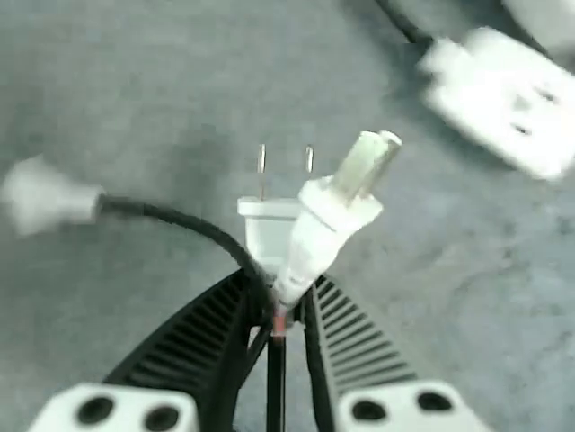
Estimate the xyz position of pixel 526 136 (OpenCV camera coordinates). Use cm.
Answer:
(7.6, -2.5, 12.9)

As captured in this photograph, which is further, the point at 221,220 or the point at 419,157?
the point at 221,220

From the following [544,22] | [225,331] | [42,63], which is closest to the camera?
[225,331]

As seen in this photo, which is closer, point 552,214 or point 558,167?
point 558,167

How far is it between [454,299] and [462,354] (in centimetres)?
2.5

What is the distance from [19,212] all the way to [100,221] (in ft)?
0.14

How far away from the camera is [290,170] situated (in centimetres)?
16.4

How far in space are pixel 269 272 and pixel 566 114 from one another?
10.5cm

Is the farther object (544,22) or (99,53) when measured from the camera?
(99,53)

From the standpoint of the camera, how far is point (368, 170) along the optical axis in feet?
0.29

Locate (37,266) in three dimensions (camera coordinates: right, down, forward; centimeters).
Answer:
(-12.1, 2.5, 19.8)

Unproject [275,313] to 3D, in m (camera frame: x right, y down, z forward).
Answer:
(-0.003, 0.028, 0.118)

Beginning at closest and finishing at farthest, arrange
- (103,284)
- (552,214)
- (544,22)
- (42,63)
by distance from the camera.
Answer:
(544,22), (552,214), (42,63), (103,284)

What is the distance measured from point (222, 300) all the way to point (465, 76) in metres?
0.10

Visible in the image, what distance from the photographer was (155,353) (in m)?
0.09

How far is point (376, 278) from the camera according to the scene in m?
0.17

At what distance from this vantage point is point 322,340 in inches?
3.65

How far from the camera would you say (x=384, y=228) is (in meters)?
0.16

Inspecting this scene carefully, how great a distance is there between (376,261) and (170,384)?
105 millimetres

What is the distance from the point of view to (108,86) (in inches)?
6.72

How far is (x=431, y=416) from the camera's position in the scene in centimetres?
7.0

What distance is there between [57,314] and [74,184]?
69 millimetres

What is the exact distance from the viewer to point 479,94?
0.13 m
